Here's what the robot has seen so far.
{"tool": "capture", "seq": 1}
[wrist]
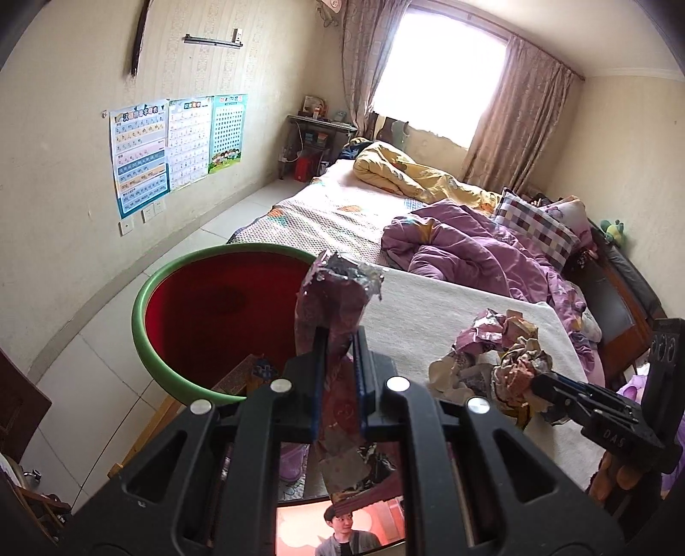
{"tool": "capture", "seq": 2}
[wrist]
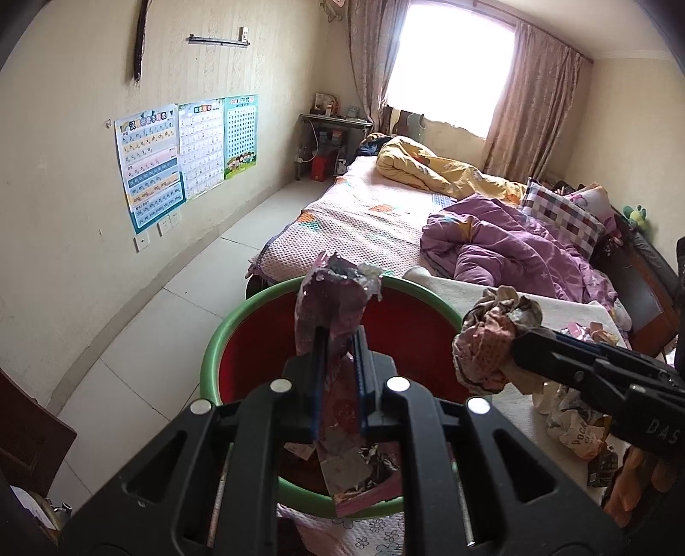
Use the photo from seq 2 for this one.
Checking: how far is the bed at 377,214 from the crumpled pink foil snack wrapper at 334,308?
1.21m
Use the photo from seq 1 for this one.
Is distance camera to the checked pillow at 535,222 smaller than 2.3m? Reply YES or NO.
YES
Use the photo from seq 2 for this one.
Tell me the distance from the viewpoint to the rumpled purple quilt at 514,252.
0.81m
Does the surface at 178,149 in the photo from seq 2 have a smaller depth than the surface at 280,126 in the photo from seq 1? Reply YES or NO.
YES
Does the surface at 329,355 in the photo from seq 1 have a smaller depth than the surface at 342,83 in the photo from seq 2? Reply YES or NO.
YES
